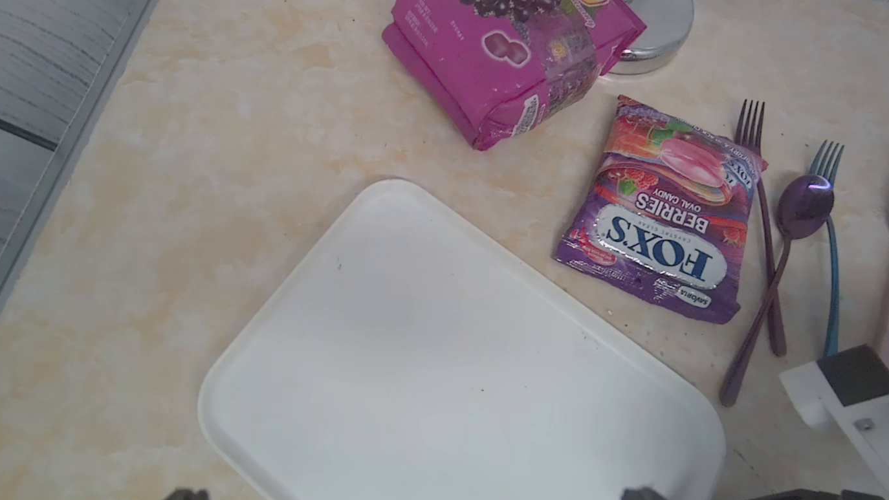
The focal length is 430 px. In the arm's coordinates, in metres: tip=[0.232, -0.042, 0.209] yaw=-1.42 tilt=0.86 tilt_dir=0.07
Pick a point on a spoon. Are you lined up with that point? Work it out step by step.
Spoon: at (806, 204)
Spot straight below the gripper: (365, 455)
Error right in the image ≈ 0.344 m
Error up in the image ≈ 0.170 m
Image right, in the arm's axes = (cos(yaw), sin(yaw)) = (cos(-1.42), sin(-1.42)) = (0.150, -0.989)
Image up, in the arm's axes = (-sin(yaw), cos(yaw)) = (0.989, 0.150)
Move = error right * image right + error up * image up = 0.344 * (0.150, -0.989) + 0.170 * (0.989, 0.150) = (0.220, -0.315) m
New position = tip + move = (0.232, -0.042) + (0.220, -0.315) = (0.452, -0.357) m
Length of the move = sqrt(0.220^2 + (-0.315)^2) = 0.384 m
Lined up (within 0.02 m)? 0.384 >= 0.02, so no
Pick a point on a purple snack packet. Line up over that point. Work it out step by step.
Purple snack packet: at (508, 31)
Spot straight below the gripper: (365, 455)
Error right in the image ≈ 0.096 m
Error up in the image ≈ 0.269 m
Image right, in the arm's axes = (cos(yaw), sin(yaw)) = (cos(-1.42), sin(-1.42)) = (0.150, -0.989)
Image up, in the arm's axes = (-sin(yaw), cos(yaw)) = (0.989, 0.150)
Move = error right * image right + error up * image up = 0.096 * (0.150, -0.989) + 0.269 * (0.989, 0.150) = (0.280, -0.055) m
New position = tip + move = (0.232, -0.042) + (0.280, -0.055) = (0.512, -0.097) m
Length of the move = sqrt(0.280^2 + (-0.055)^2) = 0.285 m
Already lined up (within 0.02 m)? 0.285 >= 0.02, so no
